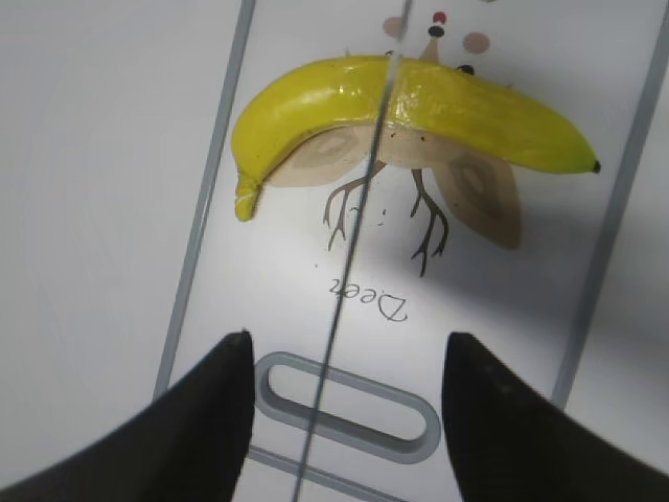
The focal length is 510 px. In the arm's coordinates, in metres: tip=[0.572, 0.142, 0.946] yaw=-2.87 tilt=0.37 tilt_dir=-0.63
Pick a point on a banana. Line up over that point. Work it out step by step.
Banana: pixel (437, 99)
Spot straight below the gripper: (413, 274)
Gap right in the image ≈ 0.012 m
Gap up in the image ≈ 0.088 m
Image right, in the arm's axes = (cos(yaw), sin(yaw)) = (cos(-2.87), sin(-2.87)) = (-0.963, -0.268)
Image up, in the arm's axes = (-sin(yaw), cos(yaw)) = (0.268, -0.963)
Move = gap right · image right + gap up · image up = 0.012 · (-0.963, -0.268) + 0.088 · (0.268, -0.963) = (0.012, -0.088) m
Target = tip + move = (0.572, 0.142) + (0.012, -0.088) = (0.584, 0.054) m
Distance to move = √(0.012² + (-0.088)²) = 0.089 m
Lined up before the move (within 0.02 m)? 0.089 ≥ 0.02, so no
